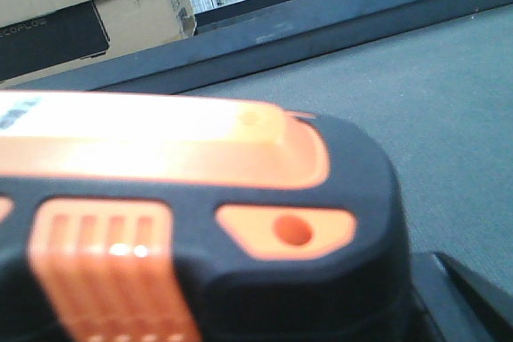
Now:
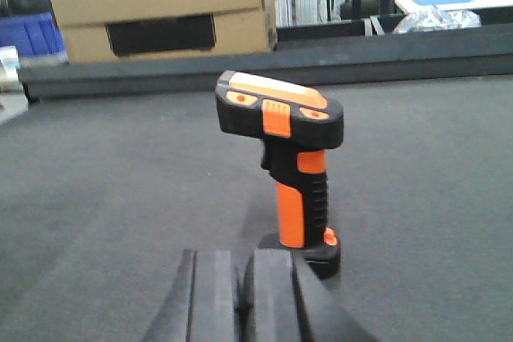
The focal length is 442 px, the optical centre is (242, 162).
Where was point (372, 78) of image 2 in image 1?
[331, 47]
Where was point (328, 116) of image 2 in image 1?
[351, 213]
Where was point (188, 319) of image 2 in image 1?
out of view
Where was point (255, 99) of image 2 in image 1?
[22, 209]
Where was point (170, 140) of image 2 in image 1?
hidden
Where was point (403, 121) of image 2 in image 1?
[399, 100]
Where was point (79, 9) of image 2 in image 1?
out of view
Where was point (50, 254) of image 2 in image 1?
out of view
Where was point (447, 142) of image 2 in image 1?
[486, 122]
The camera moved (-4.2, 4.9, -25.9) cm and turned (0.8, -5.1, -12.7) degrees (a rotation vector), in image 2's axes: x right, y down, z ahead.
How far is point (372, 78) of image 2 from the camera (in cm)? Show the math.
Same point in image 1: (331, 47)
Lens distortion: small
Without the rotation = (331, 47) rotated by (-0.8, 5.1, 12.7) degrees = (395, 78)
Shift in x = 395 - 372 = 23 px
Pixels from centre = 395 - 242 = 153 px
Depth = (focal length * move right - pixels from centre * move ahead) / shift = (442 * (-4.2) - 153 * (-25.9)) / 23 = (-1856.4 - (-3962.7)) / 23 = 2106.3 / 23 = 91.6 cm
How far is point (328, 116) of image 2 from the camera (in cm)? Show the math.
Same point in image 1: (351, 213)
Lens distortion: small
Without the rotation = (351, 213) rotated by (-0.8, 5.1, 12.7) degrees = (379, 248)
Shift in y = 248 - 116 = 132 px
Pixels from centre = 248 - 162 = 86 px
Depth = (focal length * move down - pixels from centre * move ahead) / shift = (442 * 4.9 - 86 * (-25.9)) / 132 = (2165.8 - (-2227.4)) / 132 = 4393.2 / 132 = 33.3 cm
